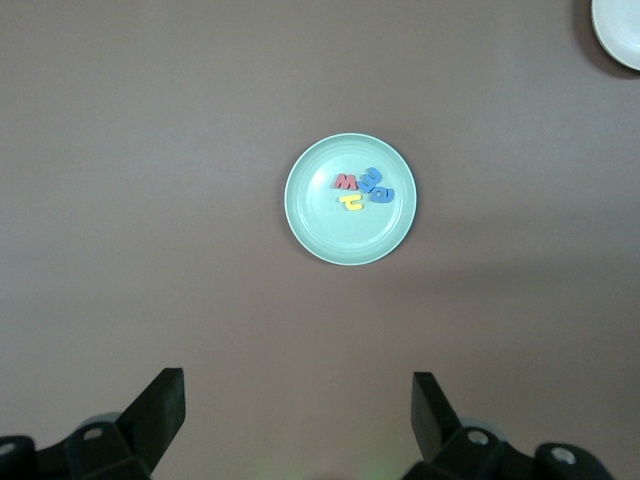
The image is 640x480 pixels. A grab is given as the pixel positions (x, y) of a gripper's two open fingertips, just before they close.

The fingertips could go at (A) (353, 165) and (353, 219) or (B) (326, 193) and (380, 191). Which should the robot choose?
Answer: A

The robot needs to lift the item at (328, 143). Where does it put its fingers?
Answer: [[342, 170], [352, 215]]

